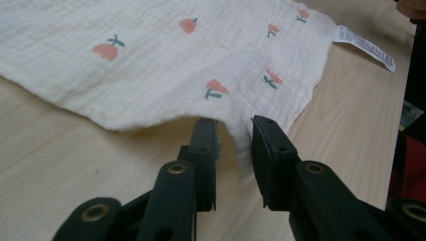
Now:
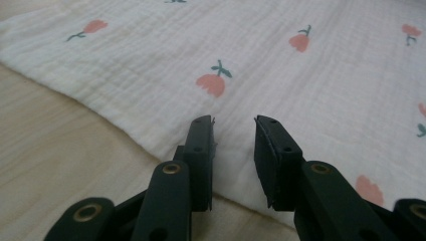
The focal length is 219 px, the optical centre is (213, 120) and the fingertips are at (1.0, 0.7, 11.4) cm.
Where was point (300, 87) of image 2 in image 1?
[182, 61]
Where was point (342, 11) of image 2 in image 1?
[225, 9]
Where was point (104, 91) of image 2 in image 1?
out of view
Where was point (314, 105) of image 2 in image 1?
[192, 75]
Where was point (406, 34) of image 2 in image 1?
[269, 30]
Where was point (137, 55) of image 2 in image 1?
[35, 24]
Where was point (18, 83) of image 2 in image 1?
out of view
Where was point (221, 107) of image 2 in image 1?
[114, 67]
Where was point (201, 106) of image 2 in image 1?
[95, 67]
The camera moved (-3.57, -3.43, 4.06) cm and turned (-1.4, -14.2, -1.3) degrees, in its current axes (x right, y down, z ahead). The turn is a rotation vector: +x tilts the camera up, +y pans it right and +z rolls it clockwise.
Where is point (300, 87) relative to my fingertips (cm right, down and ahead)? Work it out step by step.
Match in image 1: (182, 61)
Lens distortion: small
Without the rotation = (182, 61) rotated by (1.4, 14.2, 1.3) degrees = (238, 55)
Shift in x = 238 - 300 = -62 px
Pixels from centre = 238 - 213 = 25 px
Depth = (focal length * move right - pixels from centre * move ahead) / shift = (219 * (-3.57) - 25 * 4.06) / (-62) = (-781.83 - 101.5) / (-62) = -883.33 / (-62) = 14.2 cm
Right of the camera = (x - centre x) * depth / focal length = (300 - 213) * 14.2 / 219 = 5.6 cm
Down from the camera = (y - centre y) * depth / focal length = (87 - 120) * 14.2 / 219 = -2.1 cm
Offset = (right, down, depth) - fingertips = (5.6, -2.1, 14.2) - (1.0, 0.7, 11.4) = (4.6, -2.8, 2.8) cm
Would the fingertips close on that exact spot? no
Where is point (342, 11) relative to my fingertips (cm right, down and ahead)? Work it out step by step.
Match in image 1: (225, 9)
Lens distortion: small
Without the rotation = (225, 9) rotated by (1.4, 14.2, 1.3) degrees = (285, -2)
Shift in x = 285 - 342 = -57 px
Pixels from centre = 285 - 213 = 72 px
Depth = (focal length * move right - pixels from centre * move ahead) / shift = (219 * (-3.57) - 72 * 4.06) / (-57) = (-781.83 - 292.32) / (-57) = -1074.15 / (-57) = 18.8 cm
Right of the camera ≈ 11.2 cm
Down from the camera ≈ -9.5 cm
Offset = (right, down, depth) - fingertips = (11.2, -9.5, 18.8) - (1.0, 0.7, 11.4) = (10.2, -10.2, 7.4) cm
Would the fingertips close on that exact spot? no
